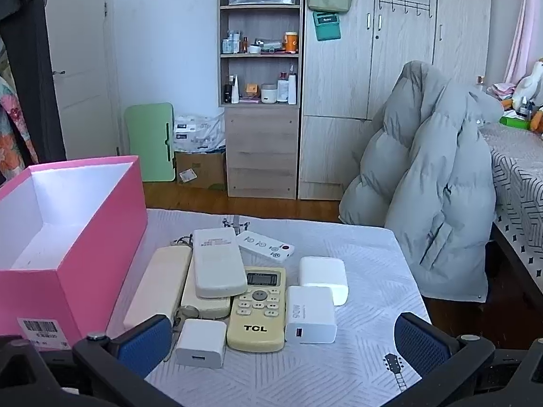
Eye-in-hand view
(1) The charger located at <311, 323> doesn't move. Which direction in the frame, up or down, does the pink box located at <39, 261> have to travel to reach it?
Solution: down
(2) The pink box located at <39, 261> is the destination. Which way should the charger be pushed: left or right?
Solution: left
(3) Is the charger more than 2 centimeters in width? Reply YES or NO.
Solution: YES
